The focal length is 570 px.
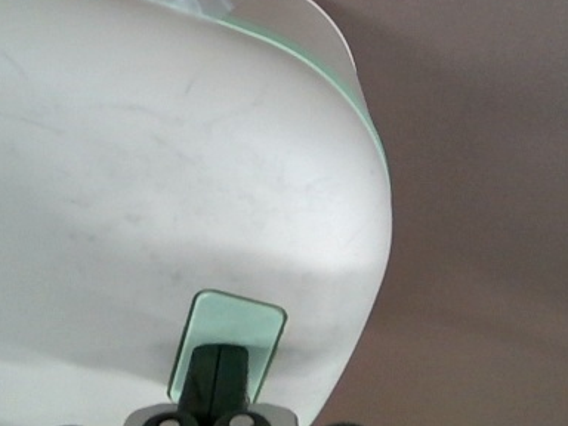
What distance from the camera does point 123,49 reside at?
13.0 cm

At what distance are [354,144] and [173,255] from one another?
5.4cm

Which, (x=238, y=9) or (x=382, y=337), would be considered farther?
(x=382, y=337)

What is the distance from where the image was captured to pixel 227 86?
13.3cm

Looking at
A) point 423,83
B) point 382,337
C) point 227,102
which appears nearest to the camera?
point 227,102

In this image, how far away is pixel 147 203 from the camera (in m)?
0.140

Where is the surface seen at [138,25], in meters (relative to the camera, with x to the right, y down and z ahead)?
(-0.035, -0.045, 0.132)

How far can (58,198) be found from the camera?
0.460 feet

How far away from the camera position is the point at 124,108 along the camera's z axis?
0.430ft

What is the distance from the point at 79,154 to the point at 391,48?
205mm

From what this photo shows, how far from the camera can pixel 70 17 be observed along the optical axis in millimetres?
129

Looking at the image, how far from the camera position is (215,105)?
5.21 inches

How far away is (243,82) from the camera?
134 millimetres

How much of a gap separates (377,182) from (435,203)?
0.198 meters

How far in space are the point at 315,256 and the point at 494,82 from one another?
202 mm

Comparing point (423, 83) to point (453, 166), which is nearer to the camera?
point (423, 83)

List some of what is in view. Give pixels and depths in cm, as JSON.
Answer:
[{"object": "pale green button", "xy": [232, 330], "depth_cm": 15.8}]

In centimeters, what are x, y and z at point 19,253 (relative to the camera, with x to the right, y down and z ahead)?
(-7.0, 1.1, 14.9)
